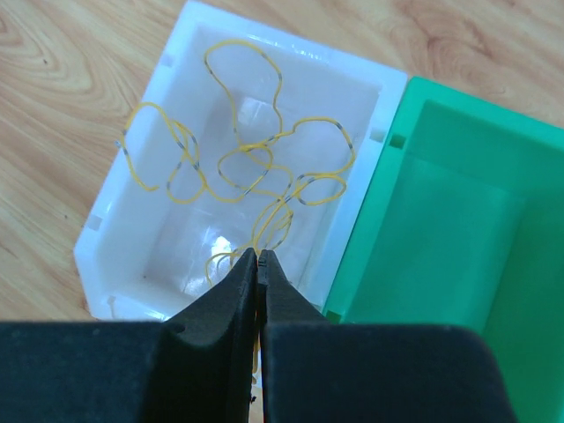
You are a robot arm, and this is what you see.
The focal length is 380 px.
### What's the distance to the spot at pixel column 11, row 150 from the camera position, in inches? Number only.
10.5

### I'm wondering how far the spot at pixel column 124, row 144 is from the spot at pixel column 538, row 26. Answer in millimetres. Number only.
291

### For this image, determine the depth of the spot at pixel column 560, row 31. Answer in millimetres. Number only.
269

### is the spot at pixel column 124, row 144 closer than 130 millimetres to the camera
No

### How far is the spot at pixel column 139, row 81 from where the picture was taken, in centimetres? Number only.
27.2

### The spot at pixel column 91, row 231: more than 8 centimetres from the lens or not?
Yes

